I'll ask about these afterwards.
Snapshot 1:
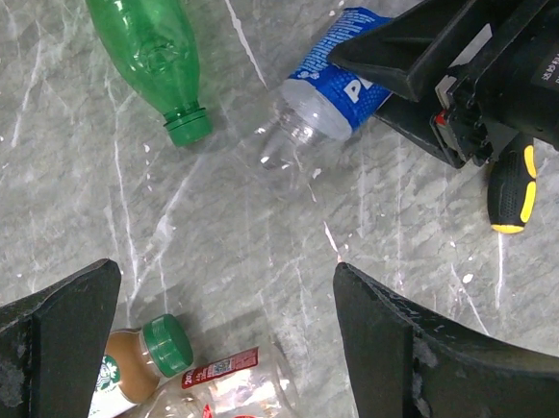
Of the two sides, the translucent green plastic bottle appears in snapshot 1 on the left.
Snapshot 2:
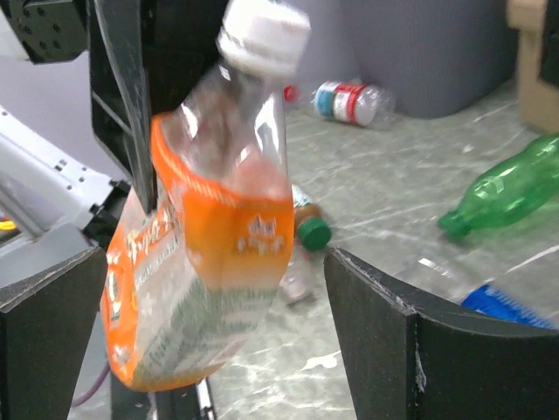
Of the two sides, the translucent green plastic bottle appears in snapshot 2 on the right.
